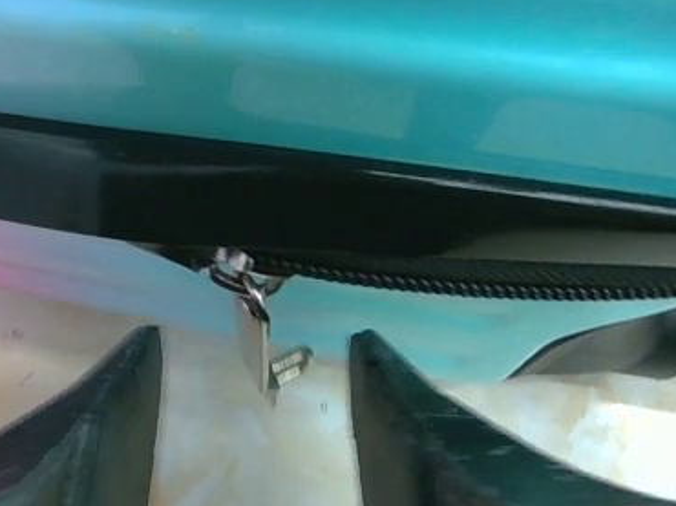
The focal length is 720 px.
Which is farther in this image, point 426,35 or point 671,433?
point 671,433

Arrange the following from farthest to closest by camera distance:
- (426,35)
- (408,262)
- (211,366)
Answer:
(211,366) → (408,262) → (426,35)

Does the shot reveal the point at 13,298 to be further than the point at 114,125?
Yes

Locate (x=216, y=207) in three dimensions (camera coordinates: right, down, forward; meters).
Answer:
(-0.016, -0.006, 0.090)

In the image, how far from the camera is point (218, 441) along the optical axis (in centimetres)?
19.6

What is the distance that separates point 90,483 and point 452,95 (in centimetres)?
6.3

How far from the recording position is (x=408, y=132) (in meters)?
0.083

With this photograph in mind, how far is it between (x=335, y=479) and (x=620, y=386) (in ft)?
0.286

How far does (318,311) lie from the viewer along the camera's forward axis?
0.160 meters

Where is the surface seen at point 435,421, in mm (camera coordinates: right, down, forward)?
(13, 23, 98)

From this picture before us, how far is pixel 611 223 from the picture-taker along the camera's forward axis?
0.095 metres

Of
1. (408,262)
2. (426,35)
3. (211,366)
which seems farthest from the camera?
(211,366)

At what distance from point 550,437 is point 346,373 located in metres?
0.059

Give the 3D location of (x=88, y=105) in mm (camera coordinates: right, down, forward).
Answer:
(-31, -18, 86)

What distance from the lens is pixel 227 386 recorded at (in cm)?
20.3

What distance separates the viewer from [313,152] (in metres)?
0.087

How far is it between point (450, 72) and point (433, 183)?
0.55 inches

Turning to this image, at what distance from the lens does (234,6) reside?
0.239 ft

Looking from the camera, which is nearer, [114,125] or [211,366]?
[114,125]

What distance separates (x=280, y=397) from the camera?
0.668 ft

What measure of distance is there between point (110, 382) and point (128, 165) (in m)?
0.040

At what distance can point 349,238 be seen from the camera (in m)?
0.092

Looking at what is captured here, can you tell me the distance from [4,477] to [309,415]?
134mm
